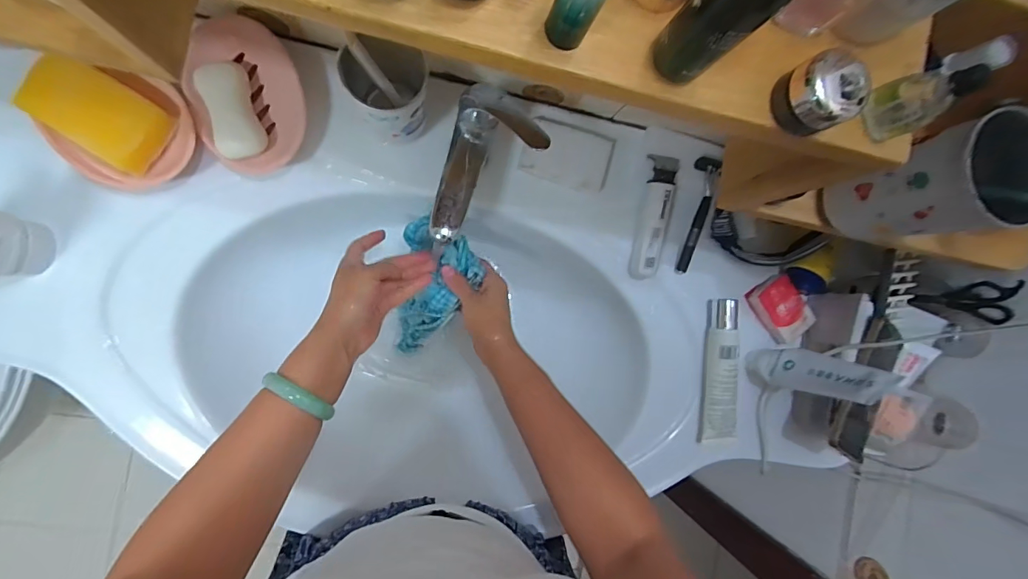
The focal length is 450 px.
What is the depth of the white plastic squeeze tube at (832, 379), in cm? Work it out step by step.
Opposite edges: (745, 359), (896, 387)
Real span: about 17.2 cm
Span in pixels = sqrt((896 - 745)^2 + (387 - 359)^2) = 154 px
Distance = focal length * real span / span in pixels = 450 * 17.2 / 154 = 50.3 cm
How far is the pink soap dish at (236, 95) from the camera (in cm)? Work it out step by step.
Opposite edges: (243, 16), (243, 175)
Real span: about 16.4 cm
Span in pixels = 175 - 16 = 159 px
Distance = focal length * real span / span in pixels = 450 * 16.4 / 159 = 46.4 cm
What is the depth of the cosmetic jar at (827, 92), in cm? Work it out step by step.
Opposite edges: (773, 118), (868, 70)
Real span: about 5.2 cm
Span in pixels = sqrt((868 - 773)^2 + (118 - 70)^2) = 106 px
Distance = focal length * real span / span in pixels = 450 * 5.2 / 106 = 22.1 cm
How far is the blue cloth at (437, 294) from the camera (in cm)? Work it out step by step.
Opposite edges: (425, 215), (415, 351)
Real span: about 16.9 cm
Span in pixels = sqrt((425 - 415)^2 + (351 - 215)^2) = 136 px
Distance = focal length * real span / span in pixels = 450 * 16.9 / 136 = 55.9 cm
